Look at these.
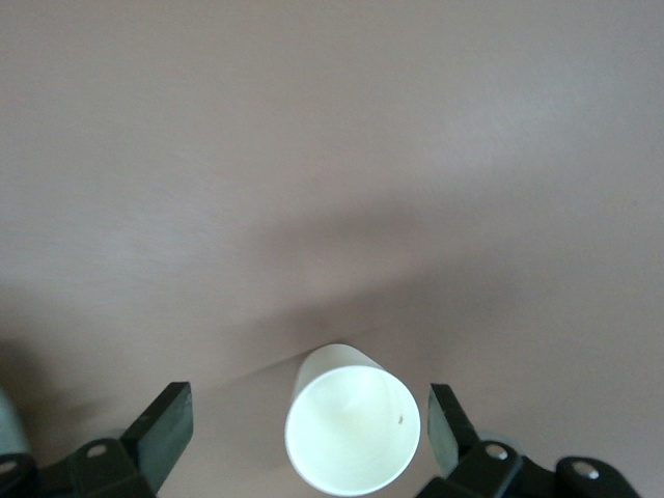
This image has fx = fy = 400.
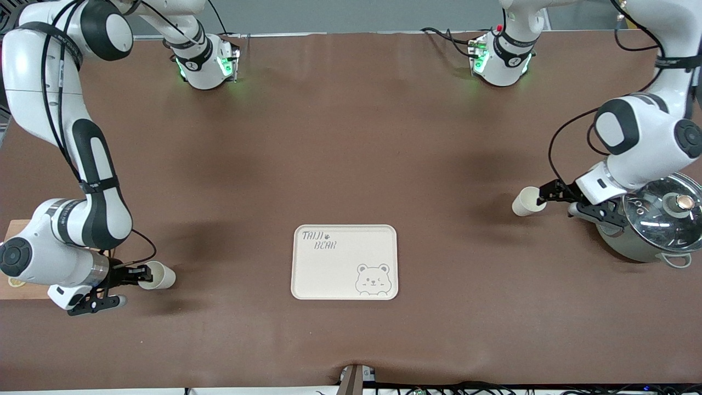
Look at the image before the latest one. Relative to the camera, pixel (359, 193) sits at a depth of 30.8 cm.
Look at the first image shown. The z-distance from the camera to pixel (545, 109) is 32.5 cm.
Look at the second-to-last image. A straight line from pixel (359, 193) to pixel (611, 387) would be 27.7 cm long.
